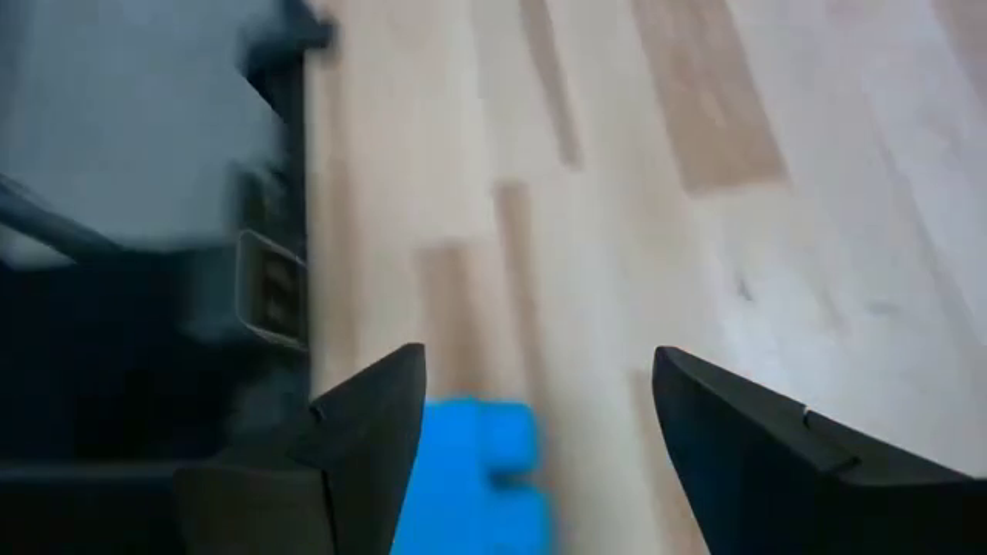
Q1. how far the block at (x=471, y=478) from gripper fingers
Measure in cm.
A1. Something like 9.3 centimeters.

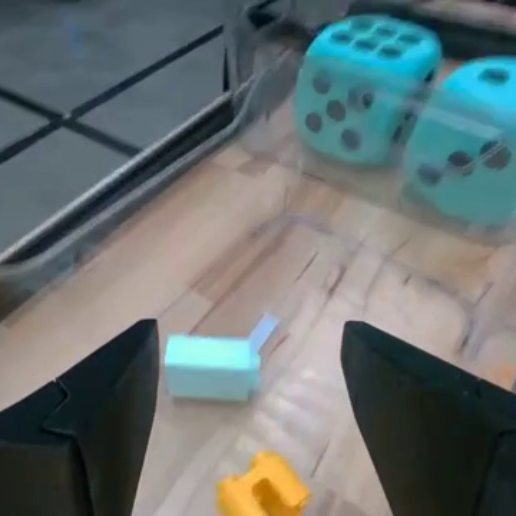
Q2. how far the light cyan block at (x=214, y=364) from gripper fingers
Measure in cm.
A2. Something like 10.3 centimeters.

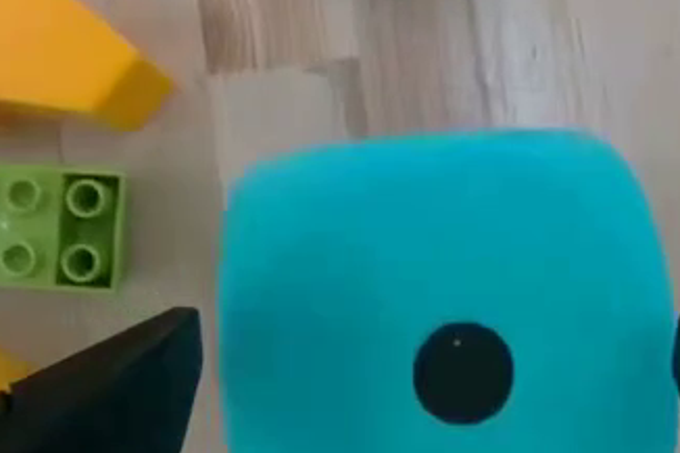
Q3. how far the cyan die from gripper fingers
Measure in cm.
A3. Something like 0.5 centimeters.

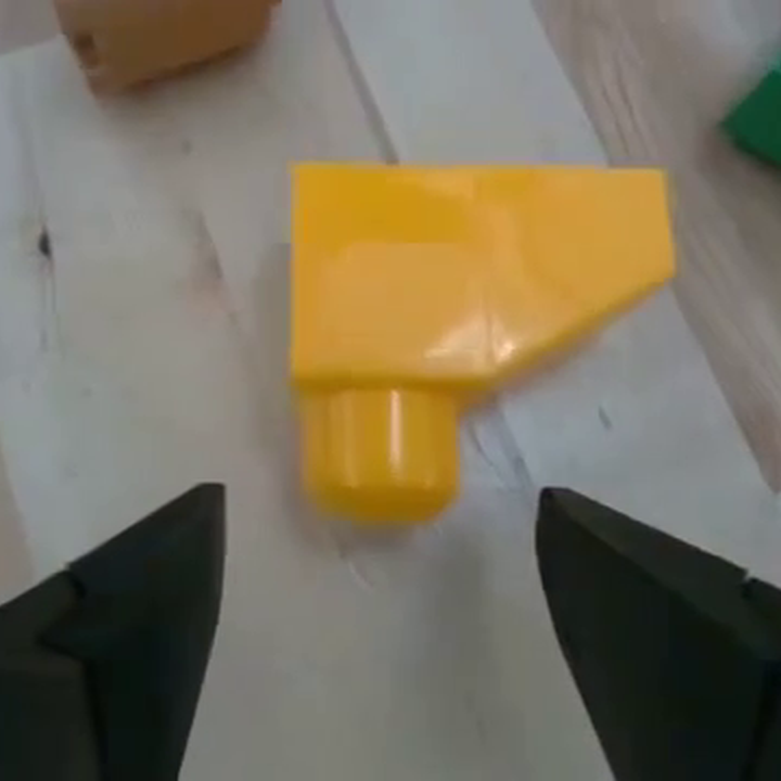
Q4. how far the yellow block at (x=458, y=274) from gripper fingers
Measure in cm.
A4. Something like 3.9 centimeters.

